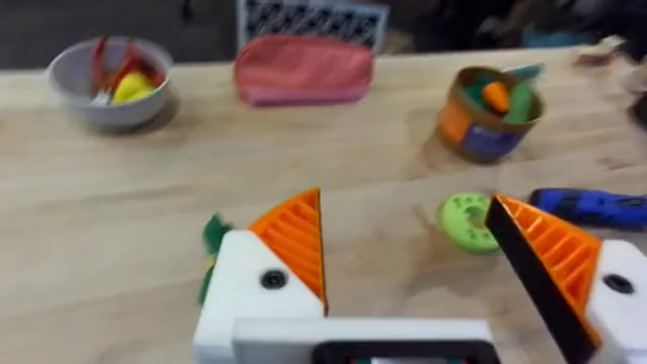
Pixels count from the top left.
Of pixel (464, 133) and pixel (368, 83), the one sitting further away is pixel (368, 83).
Comparing pixel (499, 291) and pixel (26, 32), the more distant object is pixel (26, 32).
The photo places pixel (471, 217) at a depth of 0.518 meters.
The estimated distance from pixel (471, 217) to pixel (234, 219) is 0.326 meters.
The straight-line distance between pixel (28, 181) and pixel (464, 133) is 0.599 meters.
